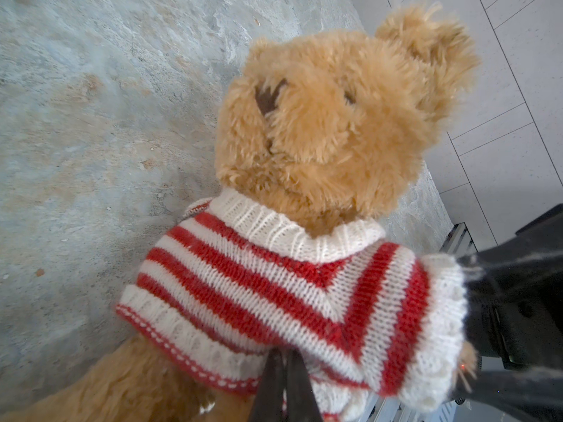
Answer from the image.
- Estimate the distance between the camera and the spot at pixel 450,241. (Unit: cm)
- Approximately 48.4 cm
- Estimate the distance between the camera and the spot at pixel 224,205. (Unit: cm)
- Approximately 10.8 cm
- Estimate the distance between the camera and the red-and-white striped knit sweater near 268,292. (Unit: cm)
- Approximately 8.8 cm
